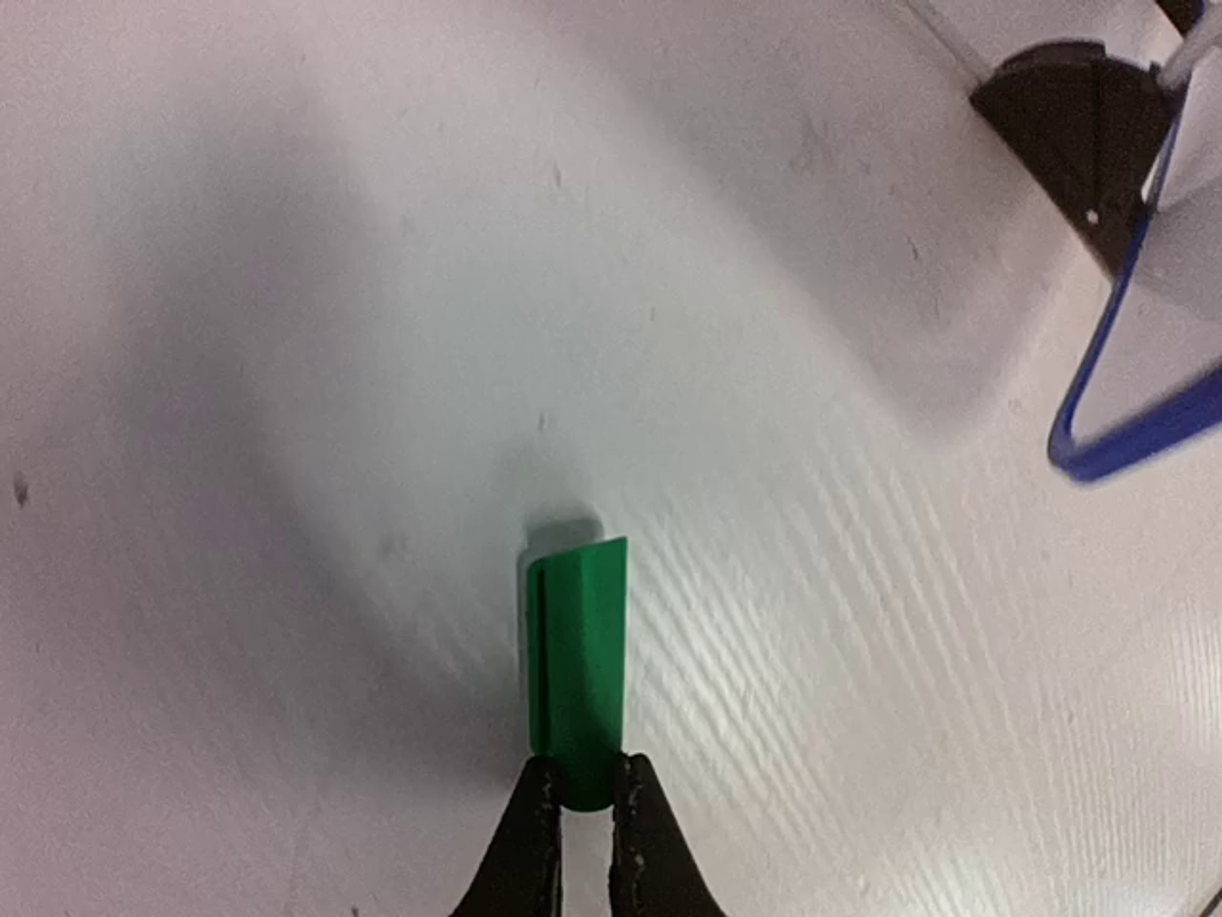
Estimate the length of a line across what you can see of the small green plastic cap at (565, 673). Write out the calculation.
Physical size ≈ 1.5 cm
Opposite edges: (529, 673), (623, 675)
Size in the image = √((623 − 529)² + (675 − 673)²) = 94 px
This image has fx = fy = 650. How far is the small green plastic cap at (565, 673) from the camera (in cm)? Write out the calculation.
Distance = focal length × physical size ÷ size in the image = 650 × 1.5 ÷ 94 = 10.4 cm
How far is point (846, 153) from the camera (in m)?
0.111
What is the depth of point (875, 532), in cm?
10.9
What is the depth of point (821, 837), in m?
0.106
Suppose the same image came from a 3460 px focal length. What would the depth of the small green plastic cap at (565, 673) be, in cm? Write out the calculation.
Distance = focal length × physical size ÷ size in the image = 3460 × 1.5 ÷ 94 = 55.2 cm
